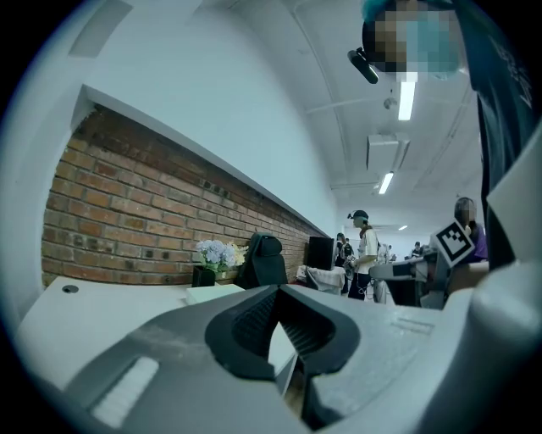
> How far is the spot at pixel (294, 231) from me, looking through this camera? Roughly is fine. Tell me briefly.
The distance between the lens and the spot at pixel (294, 231) is 1.6 m.
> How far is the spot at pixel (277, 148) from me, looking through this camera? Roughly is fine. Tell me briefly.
The distance between the lens and the spot at pixel (277, 148) is 1.0 m.
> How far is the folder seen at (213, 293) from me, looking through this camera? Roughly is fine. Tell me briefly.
The distance between the lens and the folder seen at (213, 293) is 0.4 m.
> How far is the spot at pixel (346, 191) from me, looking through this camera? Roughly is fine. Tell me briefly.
The distance between the lens and the spot at pixel (346, 191) is 3.9 m.
